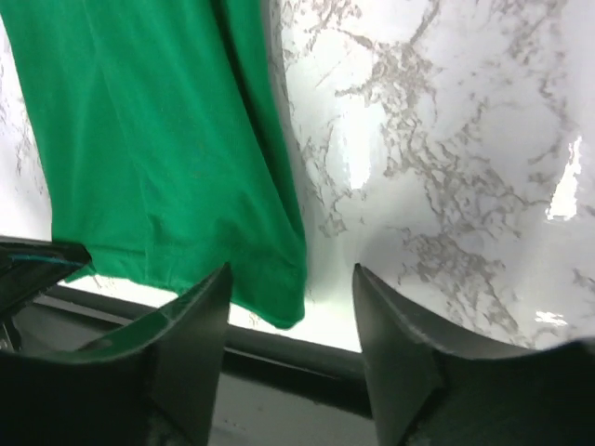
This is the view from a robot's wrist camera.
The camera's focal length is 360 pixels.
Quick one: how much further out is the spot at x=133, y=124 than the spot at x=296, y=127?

Around 3.0 cm, I think.

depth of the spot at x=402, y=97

It's about 12.4 cm away.

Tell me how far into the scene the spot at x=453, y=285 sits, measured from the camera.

Its depth is about 13.5 cm.

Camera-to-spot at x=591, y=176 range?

Looks like 10.5 cm.

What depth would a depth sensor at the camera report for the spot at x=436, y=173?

I'd estimate 12.6 cm.

